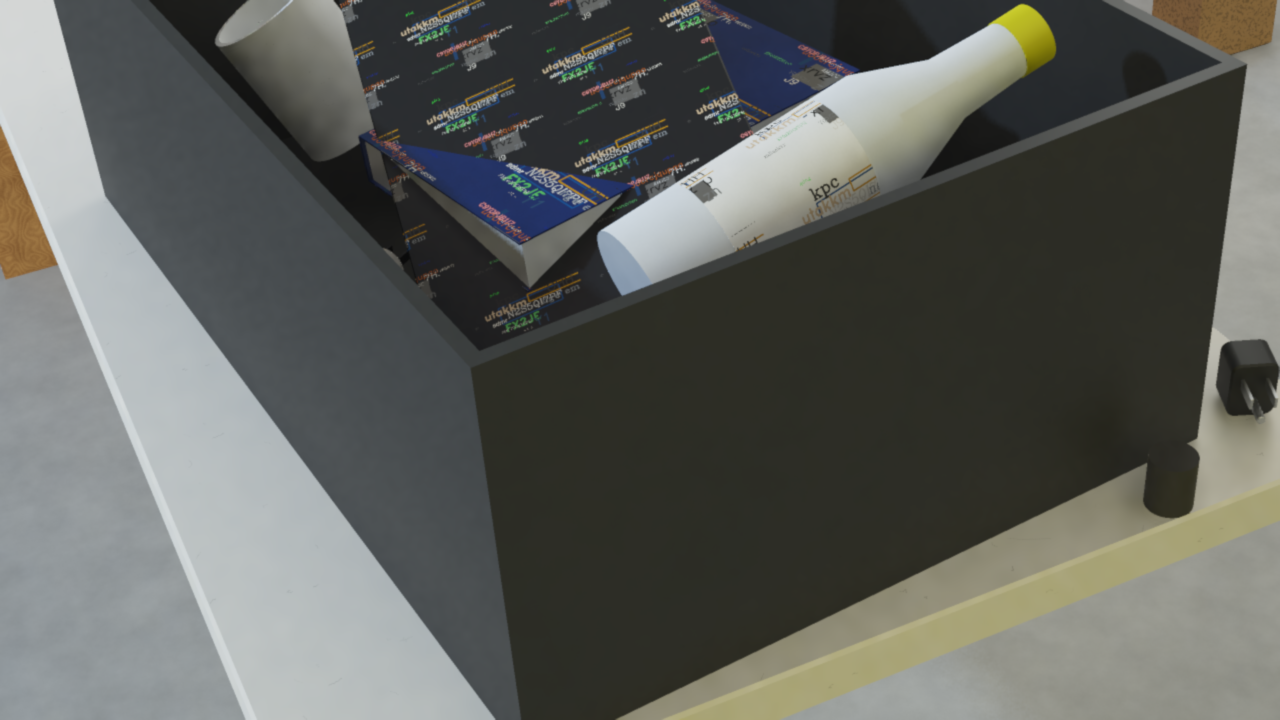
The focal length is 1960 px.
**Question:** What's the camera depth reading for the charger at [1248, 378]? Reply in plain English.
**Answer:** Close to 102.4 cm.

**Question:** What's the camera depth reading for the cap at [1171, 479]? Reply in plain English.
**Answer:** Close to 96.3 cm.

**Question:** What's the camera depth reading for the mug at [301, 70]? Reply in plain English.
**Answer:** Close to 117.4 cm.

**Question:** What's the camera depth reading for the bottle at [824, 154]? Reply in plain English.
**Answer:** Close to 86.8 cm.

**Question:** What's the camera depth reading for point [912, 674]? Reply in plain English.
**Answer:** Close to 174.6 cm.

